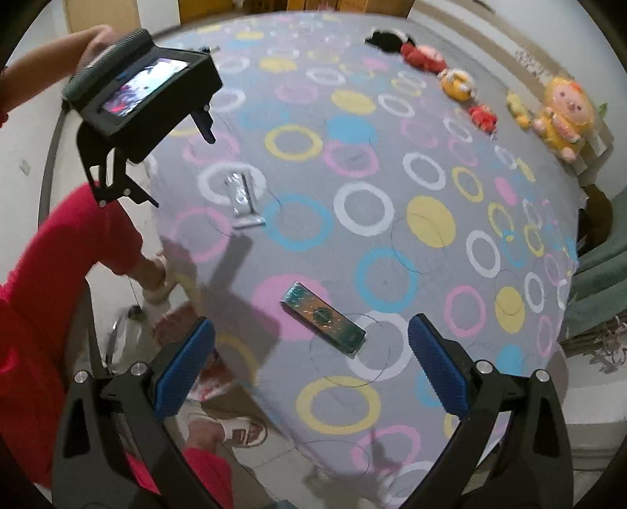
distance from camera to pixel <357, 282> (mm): 352
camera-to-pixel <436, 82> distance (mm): 685
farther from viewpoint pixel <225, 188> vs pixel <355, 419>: pixel <225, 188>
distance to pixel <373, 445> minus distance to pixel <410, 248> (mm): -126
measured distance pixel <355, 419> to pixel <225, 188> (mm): 408
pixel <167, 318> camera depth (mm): 502
